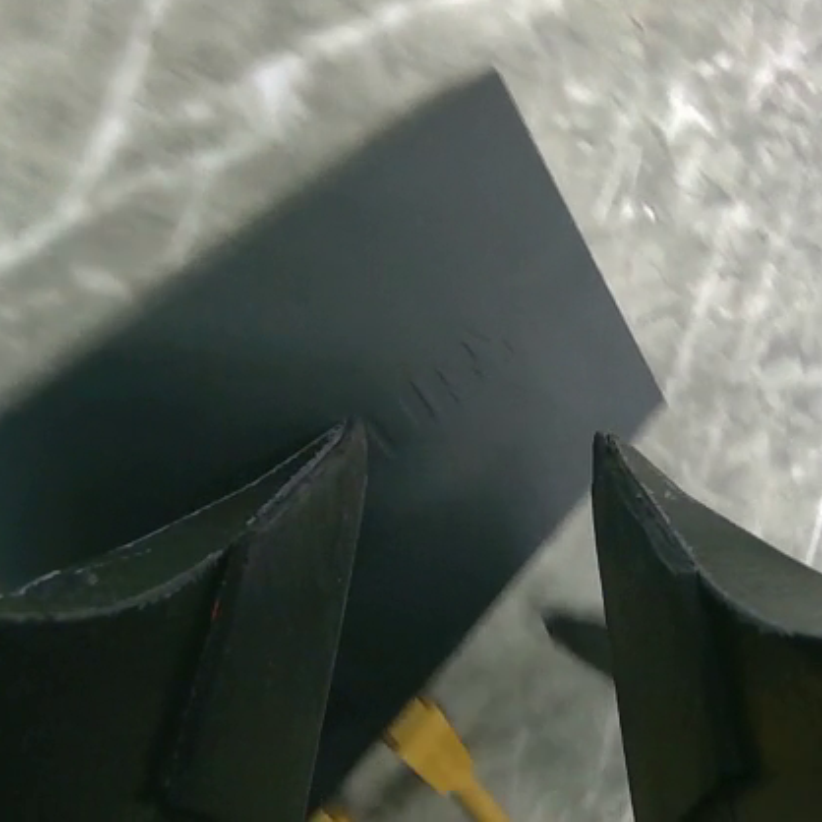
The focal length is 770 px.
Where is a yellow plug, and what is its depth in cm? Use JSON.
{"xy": [423, 738], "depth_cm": 17.6}
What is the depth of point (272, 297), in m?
0.144
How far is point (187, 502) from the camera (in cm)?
13.6
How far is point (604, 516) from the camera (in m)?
0.134
